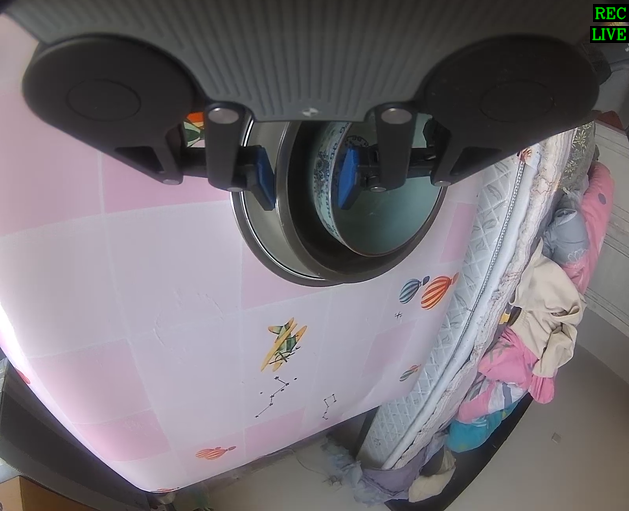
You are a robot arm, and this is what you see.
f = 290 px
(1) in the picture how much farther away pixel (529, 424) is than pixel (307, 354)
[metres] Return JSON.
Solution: {"result_m": 1.310}
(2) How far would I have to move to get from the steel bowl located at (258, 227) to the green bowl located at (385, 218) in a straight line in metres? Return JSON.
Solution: {"result_m": 0.093}
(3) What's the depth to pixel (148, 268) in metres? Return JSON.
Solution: {"result_m": 0.189}
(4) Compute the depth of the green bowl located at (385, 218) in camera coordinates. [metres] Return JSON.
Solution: {"result_m": 0.206}
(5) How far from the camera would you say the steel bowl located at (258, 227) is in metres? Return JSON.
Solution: {"result_m": 0.165}
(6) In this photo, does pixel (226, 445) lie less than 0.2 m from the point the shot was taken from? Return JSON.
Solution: {"result": false}
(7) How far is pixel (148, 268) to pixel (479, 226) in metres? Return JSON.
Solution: {"result_m": 0.734}
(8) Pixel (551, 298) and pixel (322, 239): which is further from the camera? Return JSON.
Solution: {"result": "pixel (551, 298)"}
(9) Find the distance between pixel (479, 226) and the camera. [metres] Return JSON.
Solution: {"result_m": 0.661}
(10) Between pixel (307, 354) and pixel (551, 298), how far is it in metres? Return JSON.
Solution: {"result_m": 0.921}
